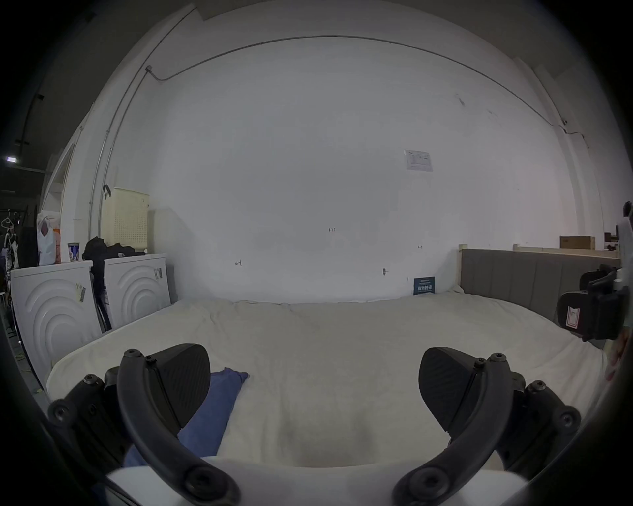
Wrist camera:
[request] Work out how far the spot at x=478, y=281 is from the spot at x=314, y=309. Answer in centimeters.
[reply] about 102.5 cm
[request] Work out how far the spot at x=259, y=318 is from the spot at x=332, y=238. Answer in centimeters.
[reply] about 65.1 cm
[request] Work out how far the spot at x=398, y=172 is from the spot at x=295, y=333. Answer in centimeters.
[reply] about 118.9 cm
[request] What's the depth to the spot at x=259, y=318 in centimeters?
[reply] about 86.8 cm
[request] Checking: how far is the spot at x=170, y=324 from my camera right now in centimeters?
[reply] about 67.2 cm
